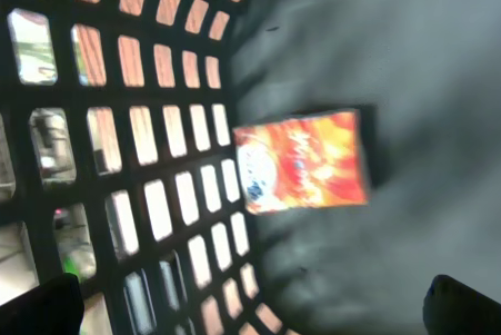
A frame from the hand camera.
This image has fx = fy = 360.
Q1. Determine whether the red snack packet is positioned to the right of the gripper in the frame. (Y/N)
A1. Y

Q2. Measured only along the gripper's pointing direction, how far away from the fingertips is the red snack packet? Answer in m.
A2. 0.115 m

